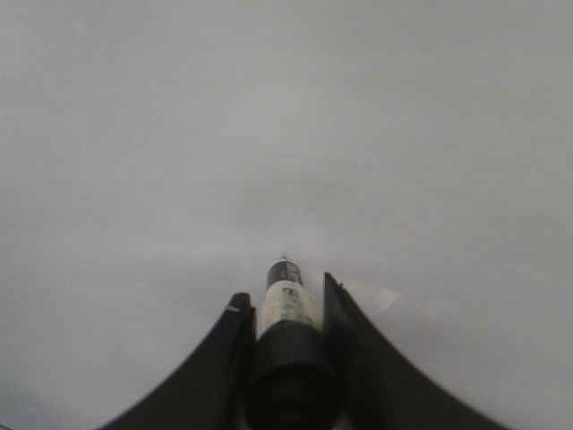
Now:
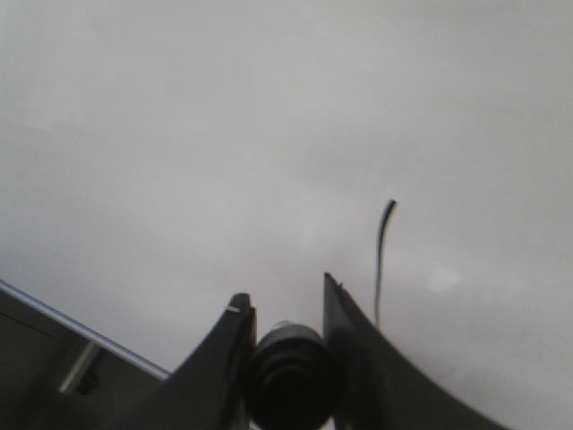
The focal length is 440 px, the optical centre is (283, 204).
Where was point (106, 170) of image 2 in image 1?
out of view
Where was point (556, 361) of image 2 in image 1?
hidden
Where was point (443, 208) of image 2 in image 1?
[324, 260]
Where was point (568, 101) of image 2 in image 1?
[418, 151]
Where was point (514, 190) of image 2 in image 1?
[385, 238]
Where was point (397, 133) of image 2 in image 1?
[269, 189]
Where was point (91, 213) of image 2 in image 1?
out of view
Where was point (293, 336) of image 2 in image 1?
on the gripper
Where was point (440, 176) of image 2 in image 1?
[316, 229]
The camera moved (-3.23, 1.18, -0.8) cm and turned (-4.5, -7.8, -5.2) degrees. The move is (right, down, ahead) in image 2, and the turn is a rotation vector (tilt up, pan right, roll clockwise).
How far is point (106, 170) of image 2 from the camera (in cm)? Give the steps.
In image 1: out of view, so can't triangulate
Depth ~ 34.2 cm
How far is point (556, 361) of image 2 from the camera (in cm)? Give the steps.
In image 1: hidden, so can't triangulate
Depth ~ 22.8 cm
